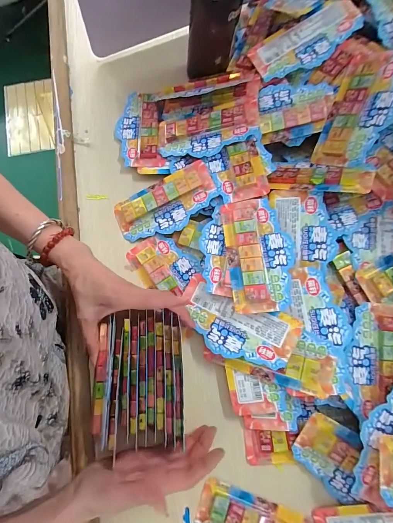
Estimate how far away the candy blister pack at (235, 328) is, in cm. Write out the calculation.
Endpoints: (184, 294), (296, 344)
Real size ~ 15.3 cm
Size in the image = sqrt((296 - 184)**2 + (344 - 294)**2) = 123 px
Focal length ~ 290 px
Depth = focal length * real size / size in the image = 290 * 15.3 / 123 = 36.1 cm
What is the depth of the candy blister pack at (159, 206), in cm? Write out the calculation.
Endpoints: (121, 231), (213, 180)
Real size ~ 15.0 cm
Size in the image = sqrt((213 - 121)**2 + (231 - 180)**2) = 105 px
Depth = focal length * real size / size in the image = 290 * 15.0 / 105 = 41.4 cm
